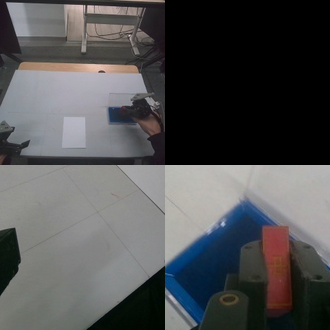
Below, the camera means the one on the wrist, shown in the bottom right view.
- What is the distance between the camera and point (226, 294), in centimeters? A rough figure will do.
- Roughly 7 centimeters.
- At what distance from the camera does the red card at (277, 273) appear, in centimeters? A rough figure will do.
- Roughly 9 centimeters.
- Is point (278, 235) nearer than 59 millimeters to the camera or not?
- Nope.
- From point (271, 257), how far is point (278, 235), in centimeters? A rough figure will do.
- Roughly 1 centimeter.
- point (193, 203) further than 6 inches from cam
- Yep.
